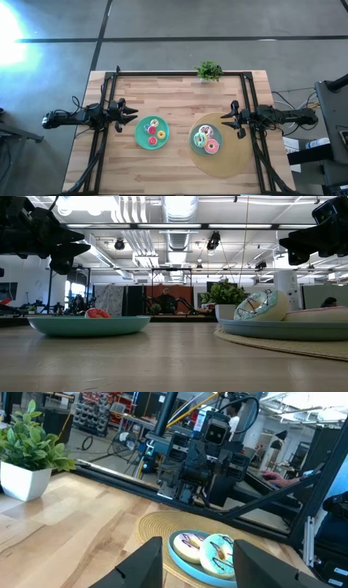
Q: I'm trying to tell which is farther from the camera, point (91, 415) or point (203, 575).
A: Point (91, 415).
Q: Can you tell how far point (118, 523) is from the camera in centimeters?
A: 44.5 cm.
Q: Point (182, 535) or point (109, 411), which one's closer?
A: Point (182, 535).
